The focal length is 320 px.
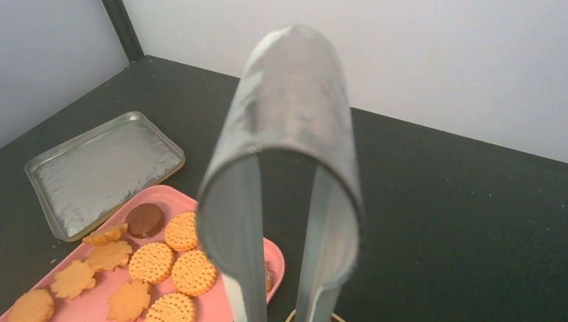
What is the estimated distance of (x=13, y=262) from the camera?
1.171 feet

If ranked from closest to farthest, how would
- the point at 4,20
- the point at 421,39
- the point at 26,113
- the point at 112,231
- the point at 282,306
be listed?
the point at 282,306, the point at 112,231, the point at 421,39, the point at 4,20, the point at 26,113

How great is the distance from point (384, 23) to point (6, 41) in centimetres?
62.0

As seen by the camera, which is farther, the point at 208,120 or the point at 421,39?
the point at 208,120

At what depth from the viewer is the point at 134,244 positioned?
35.7cm

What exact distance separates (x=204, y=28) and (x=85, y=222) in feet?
1.289

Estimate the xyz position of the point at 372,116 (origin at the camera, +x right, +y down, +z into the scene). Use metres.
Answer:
(0.137, -0.068, 0.493)

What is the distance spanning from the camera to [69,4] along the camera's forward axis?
0.587 metres

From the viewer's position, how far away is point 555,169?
0.397 meters

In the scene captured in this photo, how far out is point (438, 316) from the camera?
0.955ft

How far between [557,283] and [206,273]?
1.098ft

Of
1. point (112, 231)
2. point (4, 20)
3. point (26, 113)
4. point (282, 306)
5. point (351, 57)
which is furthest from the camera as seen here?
point (26, 113)

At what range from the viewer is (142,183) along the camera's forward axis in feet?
1.378

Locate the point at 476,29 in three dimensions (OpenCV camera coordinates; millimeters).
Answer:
(227, -155, 377)

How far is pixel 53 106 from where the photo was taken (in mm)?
621

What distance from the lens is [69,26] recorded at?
60.0 centimetres

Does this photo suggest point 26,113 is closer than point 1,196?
No

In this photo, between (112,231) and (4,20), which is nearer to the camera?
(112,231)

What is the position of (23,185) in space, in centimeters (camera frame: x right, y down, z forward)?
(-37.9, 3.5, 44.4)

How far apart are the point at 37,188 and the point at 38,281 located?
0.470 ft

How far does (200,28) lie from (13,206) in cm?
41.4

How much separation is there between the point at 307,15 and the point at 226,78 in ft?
0.680

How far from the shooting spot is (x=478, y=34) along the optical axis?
37.9 cm
